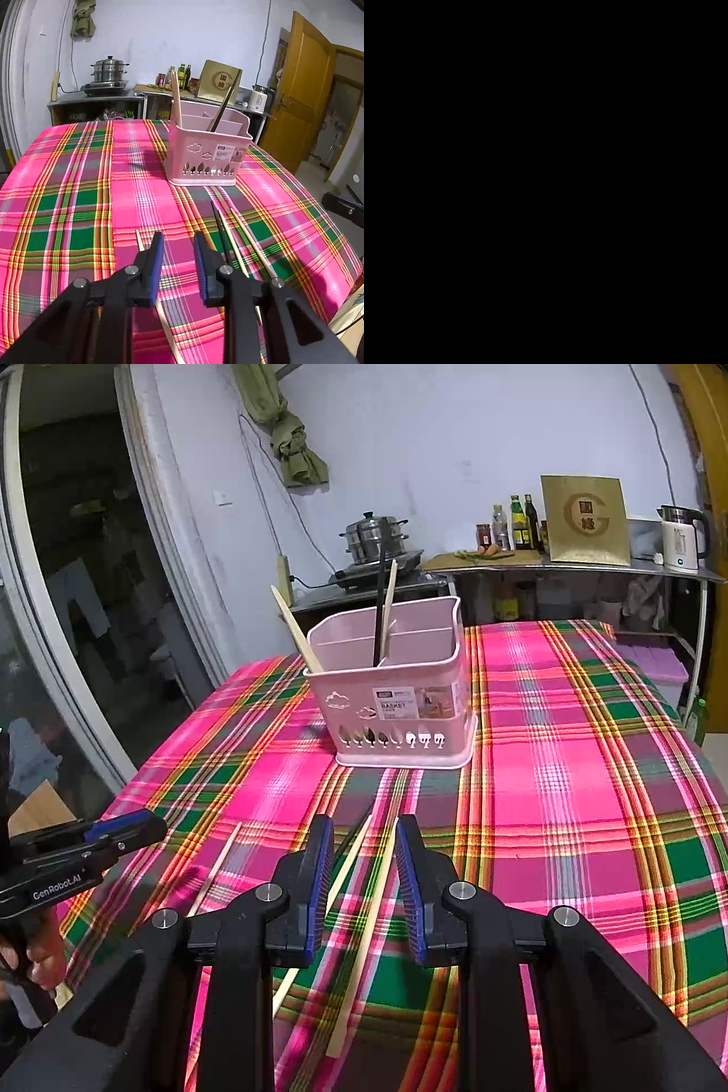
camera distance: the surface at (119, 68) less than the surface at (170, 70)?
yes
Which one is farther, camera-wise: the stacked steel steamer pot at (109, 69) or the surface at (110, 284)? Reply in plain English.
Between the stacked steel steamer pot at (109, 69) and the surface at (110, 284), the greater distance from the camera belongs to the stacked steel steamer pot at (109, 69).
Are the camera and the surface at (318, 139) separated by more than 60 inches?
yes
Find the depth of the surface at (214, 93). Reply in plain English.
Along the camera's viewing axis, the surface at (214, 93) is 45.8 inches out.
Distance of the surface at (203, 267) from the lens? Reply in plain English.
Along the camera's viewing axis, the surface at (203, 267) is 3.2 inches out.
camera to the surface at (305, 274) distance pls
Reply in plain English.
The surface at (305, 274) lies at roughly 7.7 inches from the camera.
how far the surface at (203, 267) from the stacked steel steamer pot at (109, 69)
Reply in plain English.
The actual distance between the surface at (203, 267) and the stacked steel steamer pot at (109, 69) is close to 54.7 inches.
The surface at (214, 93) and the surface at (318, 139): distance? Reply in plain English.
Straight-line distance, the surface at (214, 93) to the surface at (318, 139): 119.0 inches.
